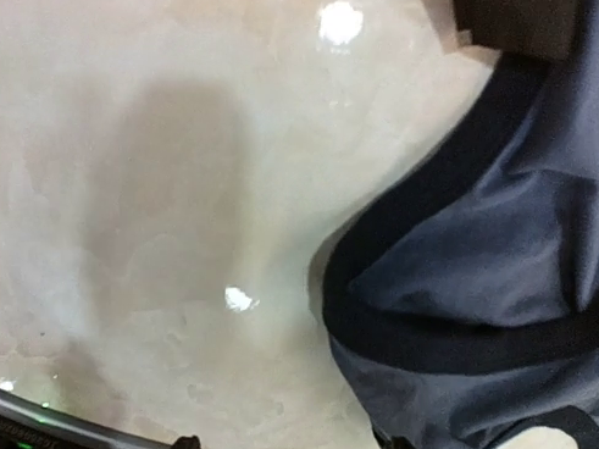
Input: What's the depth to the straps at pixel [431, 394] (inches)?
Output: Approximately 5.0 inches.
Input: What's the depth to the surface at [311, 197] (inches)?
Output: Approximately 4.7 inches.
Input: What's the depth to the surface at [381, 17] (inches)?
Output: Approximately 4.1 inches.
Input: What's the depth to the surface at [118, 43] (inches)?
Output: Approximately 3.9 inches.
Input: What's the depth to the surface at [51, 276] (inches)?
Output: Approximately 4.7 inches.
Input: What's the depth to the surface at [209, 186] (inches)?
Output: Approximately 4.5 inches.
